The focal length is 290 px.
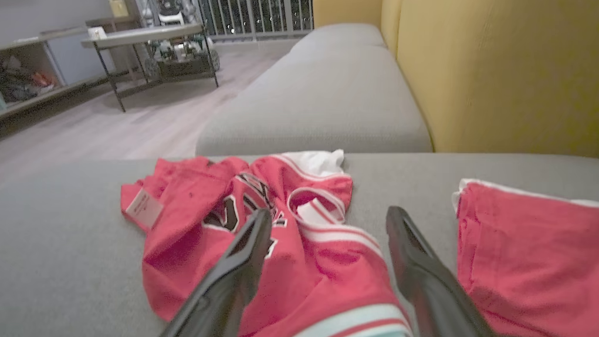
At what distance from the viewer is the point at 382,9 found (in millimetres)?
2129

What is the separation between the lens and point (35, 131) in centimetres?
188.6

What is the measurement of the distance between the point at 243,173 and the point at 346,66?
2.665 ft

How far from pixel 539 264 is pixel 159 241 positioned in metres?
0.31

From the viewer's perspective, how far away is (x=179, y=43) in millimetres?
2611

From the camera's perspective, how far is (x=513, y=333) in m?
0.18

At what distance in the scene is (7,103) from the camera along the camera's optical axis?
189.1 cm

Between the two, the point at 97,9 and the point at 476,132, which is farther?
the point at 97,9

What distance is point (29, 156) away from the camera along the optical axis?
1566 millimetres

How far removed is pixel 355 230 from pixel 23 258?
0.37 m

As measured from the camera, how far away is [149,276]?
244 millimetres

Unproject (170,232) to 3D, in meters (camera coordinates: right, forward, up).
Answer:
(-0.112, 0.266, -0.056)

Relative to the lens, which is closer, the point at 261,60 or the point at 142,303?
the point at 142,303

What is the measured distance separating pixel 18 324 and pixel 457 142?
0.66m

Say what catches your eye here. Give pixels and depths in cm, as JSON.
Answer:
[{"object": "low table", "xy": [150, 33], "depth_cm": 182.9}]

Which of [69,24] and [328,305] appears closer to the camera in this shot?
[328,305]

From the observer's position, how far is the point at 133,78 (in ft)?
8.59

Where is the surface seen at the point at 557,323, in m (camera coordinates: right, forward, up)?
(0.170, 0.174, -0.103)
